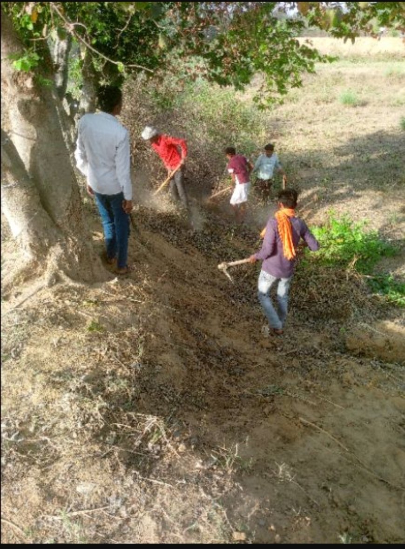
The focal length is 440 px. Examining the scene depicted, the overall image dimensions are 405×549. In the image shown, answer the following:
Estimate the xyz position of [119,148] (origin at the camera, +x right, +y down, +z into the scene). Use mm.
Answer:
(-679, -1032, 3578)

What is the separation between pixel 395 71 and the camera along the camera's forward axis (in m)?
18.2

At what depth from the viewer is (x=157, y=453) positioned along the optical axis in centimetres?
287

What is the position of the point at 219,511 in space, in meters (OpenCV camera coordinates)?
(0.10, 1.41, 2.59)

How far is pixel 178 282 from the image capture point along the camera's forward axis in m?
5.18

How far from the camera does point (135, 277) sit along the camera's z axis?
432 cm

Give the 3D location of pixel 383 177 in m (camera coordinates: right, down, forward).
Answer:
(4.09, -2.20, 9.86)

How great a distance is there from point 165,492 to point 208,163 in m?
7.25

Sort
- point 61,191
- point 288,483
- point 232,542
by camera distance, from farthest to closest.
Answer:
point 61,191
point 288,483
point 232,542

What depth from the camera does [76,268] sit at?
374cm

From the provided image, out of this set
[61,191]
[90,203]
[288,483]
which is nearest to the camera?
[288,483]

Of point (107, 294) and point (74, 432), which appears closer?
point (74, 432)

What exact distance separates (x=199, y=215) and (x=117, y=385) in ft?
17.0

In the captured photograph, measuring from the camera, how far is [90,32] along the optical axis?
5426 mm

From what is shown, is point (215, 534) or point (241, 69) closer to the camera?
point (215, 534)

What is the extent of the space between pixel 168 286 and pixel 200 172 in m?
4.66

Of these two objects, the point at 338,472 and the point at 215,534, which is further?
the point at 338,472

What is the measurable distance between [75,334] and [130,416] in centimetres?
78

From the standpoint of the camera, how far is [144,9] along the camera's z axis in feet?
11.1

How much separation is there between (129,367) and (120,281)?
3.40ft

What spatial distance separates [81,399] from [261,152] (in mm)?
8446

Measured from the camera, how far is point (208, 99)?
9758mm

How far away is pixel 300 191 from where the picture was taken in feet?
31.1
